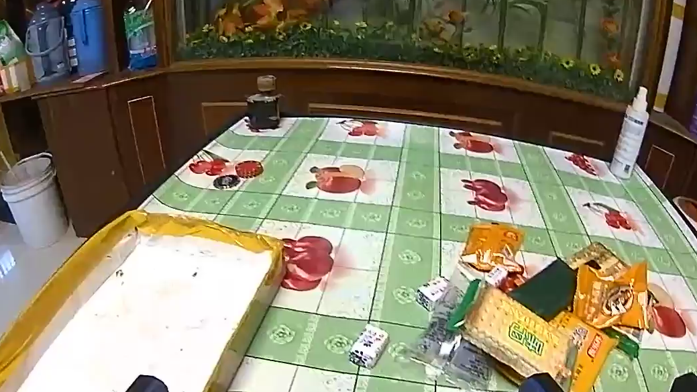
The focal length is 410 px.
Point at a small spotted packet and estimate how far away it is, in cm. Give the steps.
Position in the image: (364, 354)
Opposite edges: (357, 365), (379, 328)
Size in pixels = √((379 − 357)² + (365 − 328)²) = 43 px
Physical size ≈ 3.4 cm
Depth = focal length × physical size / size in pixels = 410 × 3.4 / 43 = 32.4 cm
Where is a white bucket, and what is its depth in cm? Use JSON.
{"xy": [29, 190], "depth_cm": 147.4}
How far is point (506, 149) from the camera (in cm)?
67.2
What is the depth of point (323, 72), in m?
1.289
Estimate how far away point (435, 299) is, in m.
0.354
